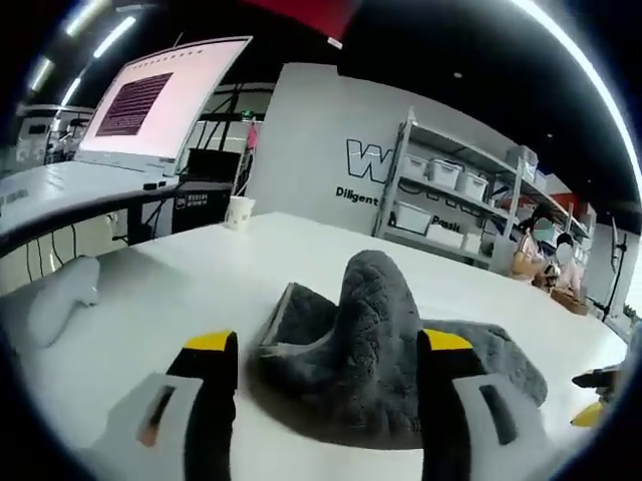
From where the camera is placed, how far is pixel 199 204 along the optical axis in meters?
1.934

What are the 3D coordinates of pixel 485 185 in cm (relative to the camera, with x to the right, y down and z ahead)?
(173.0, -58.5, 176.1)

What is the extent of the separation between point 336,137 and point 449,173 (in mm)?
1430

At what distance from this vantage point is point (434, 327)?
231 mm

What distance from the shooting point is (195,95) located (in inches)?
7.46

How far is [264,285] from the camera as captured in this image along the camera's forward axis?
300 mm

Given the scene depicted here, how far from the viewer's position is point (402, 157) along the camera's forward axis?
5.967 feet

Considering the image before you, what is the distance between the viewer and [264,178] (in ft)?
8.329

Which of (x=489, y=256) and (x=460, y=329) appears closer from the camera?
(x=460, y=329)

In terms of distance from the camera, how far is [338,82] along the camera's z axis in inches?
88.34

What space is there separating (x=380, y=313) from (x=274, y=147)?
8.817 feet

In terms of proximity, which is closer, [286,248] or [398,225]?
[286,248]

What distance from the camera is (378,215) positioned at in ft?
8.387

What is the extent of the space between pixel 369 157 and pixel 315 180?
0.744 m

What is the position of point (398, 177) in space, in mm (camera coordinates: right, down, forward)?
(696, -588, 1865)

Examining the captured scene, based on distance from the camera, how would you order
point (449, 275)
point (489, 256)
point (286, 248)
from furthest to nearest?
point (489, 256), point (449, 275), point (286, 248)

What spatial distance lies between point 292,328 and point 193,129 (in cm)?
25.7
